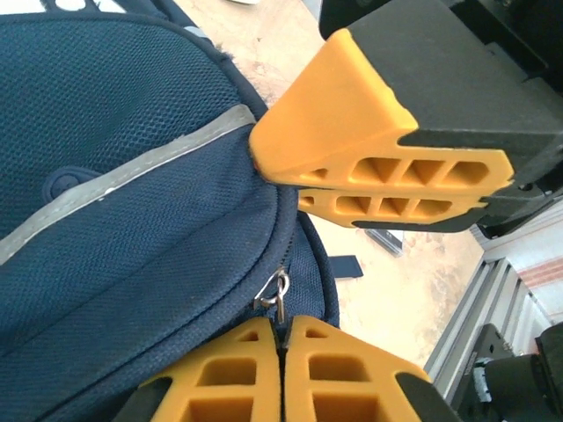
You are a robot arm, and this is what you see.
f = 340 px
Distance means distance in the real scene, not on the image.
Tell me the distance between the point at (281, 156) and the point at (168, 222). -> 3.4 centimeters
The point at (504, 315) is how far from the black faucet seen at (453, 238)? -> I don't see the black faucet anywhere in the frame.
